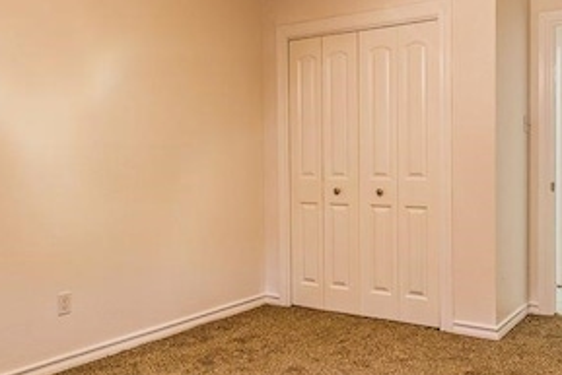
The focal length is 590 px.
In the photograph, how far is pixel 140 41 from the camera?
3607 mm

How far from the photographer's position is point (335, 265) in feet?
13.9

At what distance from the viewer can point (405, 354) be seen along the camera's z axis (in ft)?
10.8

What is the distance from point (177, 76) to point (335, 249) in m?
1.60

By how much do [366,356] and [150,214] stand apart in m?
1.54

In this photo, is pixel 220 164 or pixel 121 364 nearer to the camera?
pixel 121 364

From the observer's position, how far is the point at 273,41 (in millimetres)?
4432

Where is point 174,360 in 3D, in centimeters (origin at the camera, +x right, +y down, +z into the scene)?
(-57, 94, 335)

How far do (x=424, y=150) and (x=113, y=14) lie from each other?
6.72 ft

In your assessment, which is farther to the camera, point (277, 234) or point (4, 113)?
point (277, 234)

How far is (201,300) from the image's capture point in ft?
13.3

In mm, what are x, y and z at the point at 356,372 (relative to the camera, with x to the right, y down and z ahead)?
(402, 947, 3068)

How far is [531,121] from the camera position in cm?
396

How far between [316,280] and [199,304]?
855mm

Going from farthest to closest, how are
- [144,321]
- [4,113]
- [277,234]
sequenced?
[277,234]
[144,321]
[4,113]

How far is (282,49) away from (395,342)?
2.23 meters

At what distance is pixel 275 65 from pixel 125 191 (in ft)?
5.04

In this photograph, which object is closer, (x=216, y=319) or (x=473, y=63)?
(x=473, y=63)

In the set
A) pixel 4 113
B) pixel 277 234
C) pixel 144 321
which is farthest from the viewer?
pixel 277 234

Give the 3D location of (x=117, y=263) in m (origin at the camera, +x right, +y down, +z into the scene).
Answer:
(-0.92, 0.43, 3.54)

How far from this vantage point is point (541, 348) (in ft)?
10.8

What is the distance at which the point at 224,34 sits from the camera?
13.7 feet

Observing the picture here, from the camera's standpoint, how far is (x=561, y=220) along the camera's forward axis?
497cm
